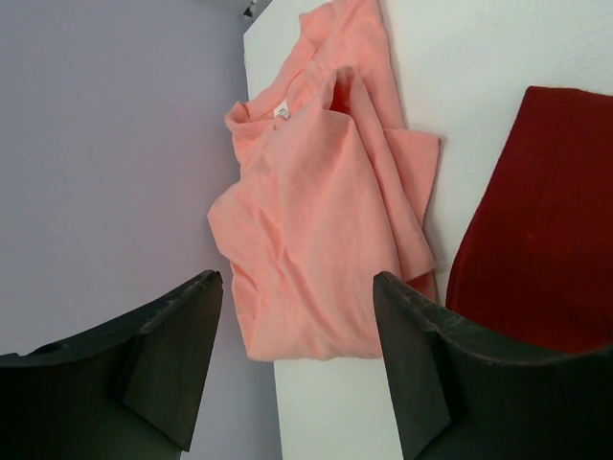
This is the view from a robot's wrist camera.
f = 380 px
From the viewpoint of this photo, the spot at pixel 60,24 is 0.357 m away.
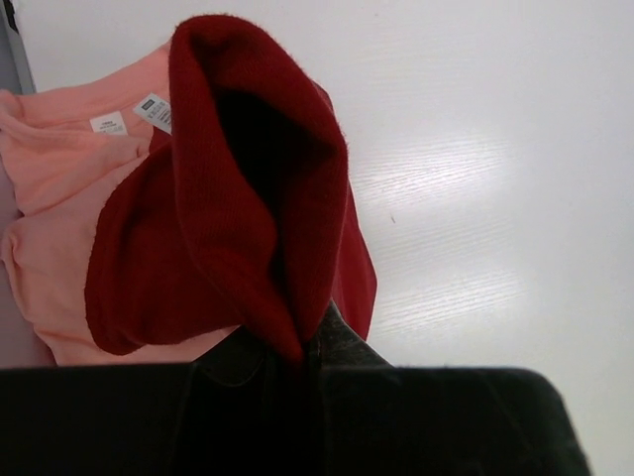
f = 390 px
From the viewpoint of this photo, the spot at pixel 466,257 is 0.405 m away.
